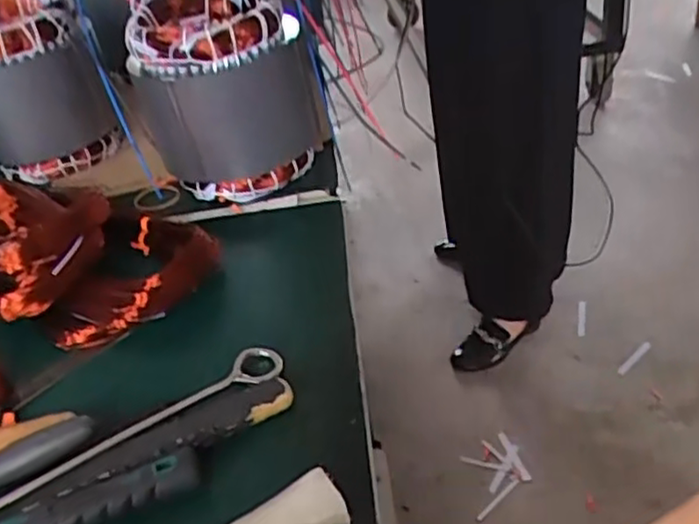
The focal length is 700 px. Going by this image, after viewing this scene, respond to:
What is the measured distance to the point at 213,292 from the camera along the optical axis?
0.584 metres

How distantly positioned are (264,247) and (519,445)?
834 millimetres

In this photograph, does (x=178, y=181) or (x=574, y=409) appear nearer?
(x=178, y=181)

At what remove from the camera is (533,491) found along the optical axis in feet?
3.954

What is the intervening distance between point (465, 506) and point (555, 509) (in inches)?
5.97

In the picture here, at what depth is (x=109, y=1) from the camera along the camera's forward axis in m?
0.713

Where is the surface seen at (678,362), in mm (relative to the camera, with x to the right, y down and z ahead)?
(672, 206, 1406)

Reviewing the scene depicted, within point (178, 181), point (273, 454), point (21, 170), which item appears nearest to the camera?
point (273, 454)

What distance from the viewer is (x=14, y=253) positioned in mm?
546

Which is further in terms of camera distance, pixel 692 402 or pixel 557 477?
pixel 692 402

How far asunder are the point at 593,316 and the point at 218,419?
1.127 meters

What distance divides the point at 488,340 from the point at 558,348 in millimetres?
145

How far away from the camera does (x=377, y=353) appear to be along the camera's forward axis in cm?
155.5

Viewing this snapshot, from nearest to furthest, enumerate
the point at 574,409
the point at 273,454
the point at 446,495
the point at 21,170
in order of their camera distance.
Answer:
the point at 273,454, the point at 21,170, the point at 446,495, the point at 574,409

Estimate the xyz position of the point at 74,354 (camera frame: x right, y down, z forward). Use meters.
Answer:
(-0.209, 0.070, 0.535)

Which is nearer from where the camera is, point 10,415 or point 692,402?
point 10,415

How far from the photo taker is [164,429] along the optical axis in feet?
1.444

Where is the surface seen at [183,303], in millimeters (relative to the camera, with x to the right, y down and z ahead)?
(-134, 33, 567)

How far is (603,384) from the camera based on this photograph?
137.0 centimetres

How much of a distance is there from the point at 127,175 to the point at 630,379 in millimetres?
1063

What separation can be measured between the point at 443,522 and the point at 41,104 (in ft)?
2.931

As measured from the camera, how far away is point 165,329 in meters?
0.557

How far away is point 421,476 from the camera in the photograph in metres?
1.243
